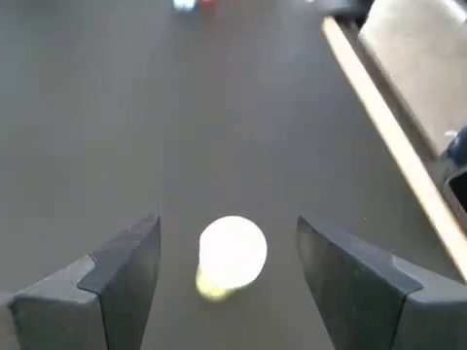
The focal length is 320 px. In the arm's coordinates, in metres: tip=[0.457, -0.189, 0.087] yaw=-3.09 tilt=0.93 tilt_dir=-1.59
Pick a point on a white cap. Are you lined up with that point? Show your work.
White cap: pixel (231, 250)
Going straight down, the gripper lands at: (217, 252)
Error right in the image ≈ 0.005 m
Error up in the image ≈ 0.001 m
Image right, in the arm's axes = (cos(yaw), sin(yaw)) = (cos(-3.09), sin(-3.09)) = (-0.999, -0.052)
Image up, in the arm's axes = (-sin(yaw), cos(yaw)) = (0.052, -0.999)
Move = error right × image right + error up × image up = 0.005 × (-0.999, -0.052) + 0.001 × (0.052, -0.999) = (-0.005, -0.001) m
New position = tip + move = (0.457, -0.189) + (-0.005, -0.001) = (0.452, -0.190) m
Length of the move = √((-0.005)² + (-0.001)²) = 0.005 m
Lined up (within 0.02 m)? 0.005 < 0.02, so yes
